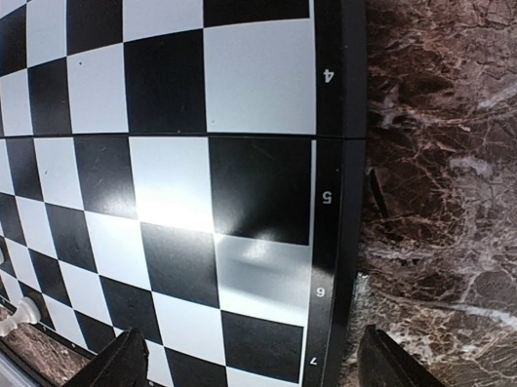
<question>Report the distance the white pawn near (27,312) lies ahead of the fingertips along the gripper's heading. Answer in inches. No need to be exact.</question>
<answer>I'd say 2 inches.</answer>
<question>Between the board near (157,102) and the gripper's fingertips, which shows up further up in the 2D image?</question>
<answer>The board near (157,102) is further up in the 2D image.</answer>
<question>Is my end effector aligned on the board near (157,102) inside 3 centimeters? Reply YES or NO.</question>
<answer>NO</answer>
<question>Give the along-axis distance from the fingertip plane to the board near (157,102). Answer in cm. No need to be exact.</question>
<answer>4 centimeters in the pointing direction.</answer>
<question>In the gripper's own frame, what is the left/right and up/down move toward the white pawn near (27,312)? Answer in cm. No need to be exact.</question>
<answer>It's 15 centimeters left and 7 centimeters down.</answer>
